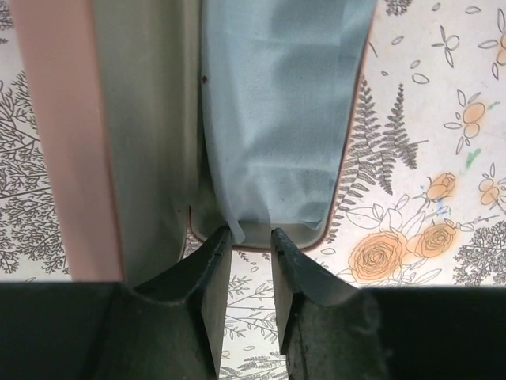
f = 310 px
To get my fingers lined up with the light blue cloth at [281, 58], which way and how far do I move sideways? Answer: The side offset from the fingertips to the light blue cloth works out to 1.3 centimetres right.
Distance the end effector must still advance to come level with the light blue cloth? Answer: For the fingertips to be even with the light blue cloth, the arm must advance 4.5 centimetres.
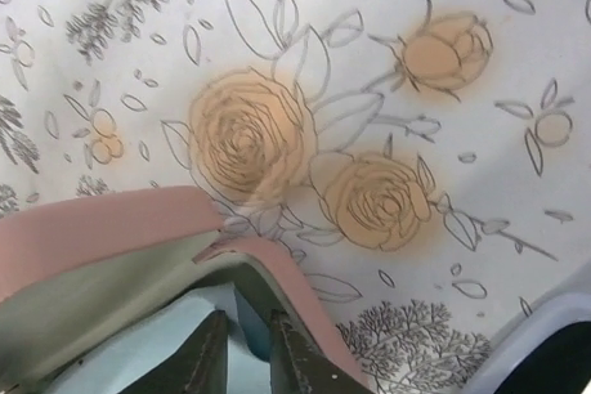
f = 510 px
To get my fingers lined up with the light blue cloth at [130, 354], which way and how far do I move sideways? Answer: The side offset from the fingertips to the light blue cloth works out to 4.0 centimetres left.
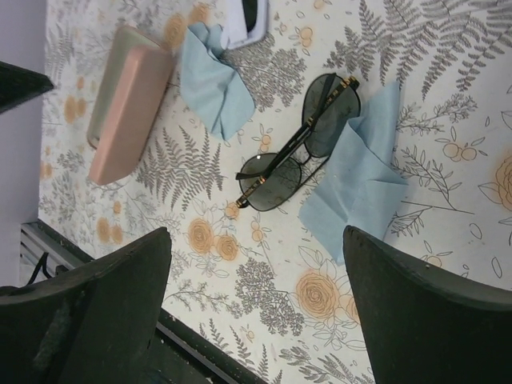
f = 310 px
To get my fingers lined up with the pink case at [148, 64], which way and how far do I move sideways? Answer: The side offset from the fingertips to the pink case works out to 11.7 centimetres left.
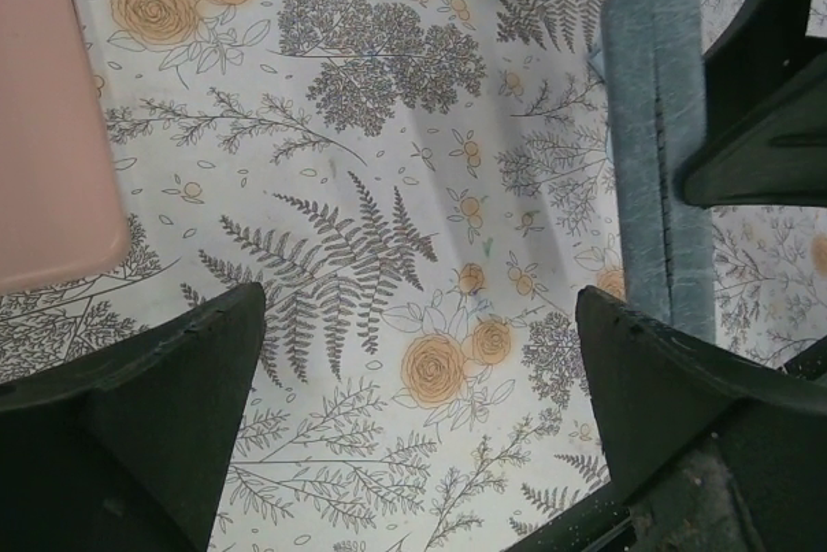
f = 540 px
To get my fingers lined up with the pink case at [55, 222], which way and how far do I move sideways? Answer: The side offset from the fingertips to the pink case works out to 14.3 centimetres left.
